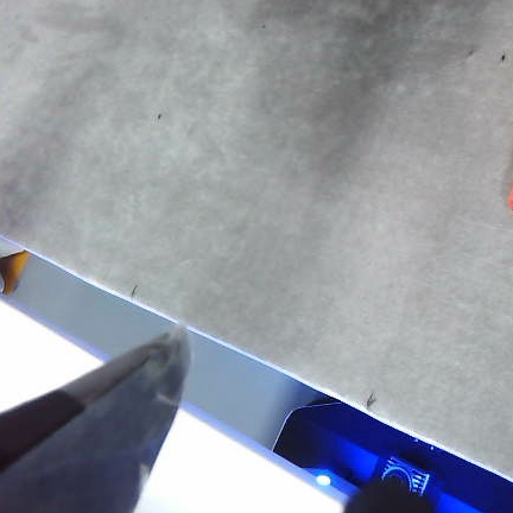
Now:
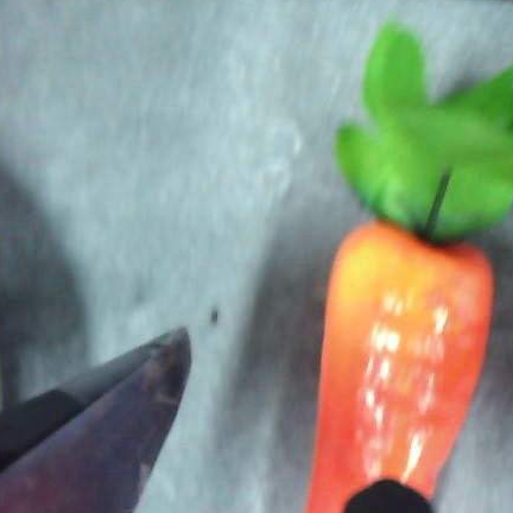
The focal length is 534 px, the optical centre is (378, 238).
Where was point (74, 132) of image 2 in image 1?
out of view
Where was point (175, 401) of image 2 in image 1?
on the gripper
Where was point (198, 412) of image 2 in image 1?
[493, 91]
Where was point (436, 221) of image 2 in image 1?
out of view
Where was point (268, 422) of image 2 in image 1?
out of view
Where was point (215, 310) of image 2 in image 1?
[503, 54]
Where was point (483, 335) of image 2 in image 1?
out of view
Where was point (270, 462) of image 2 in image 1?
out of view
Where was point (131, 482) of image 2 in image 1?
on the gripper
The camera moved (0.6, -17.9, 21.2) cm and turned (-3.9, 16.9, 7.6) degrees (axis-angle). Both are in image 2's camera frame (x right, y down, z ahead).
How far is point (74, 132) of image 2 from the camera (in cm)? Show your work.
Same point in image 1: out of view, so can't triangulate
Depth ≈ 17.8 cm
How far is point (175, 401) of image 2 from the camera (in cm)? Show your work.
Same point in image 1: it moves with the camera, so can't triangulate
Depth ≈ 12.1 cm
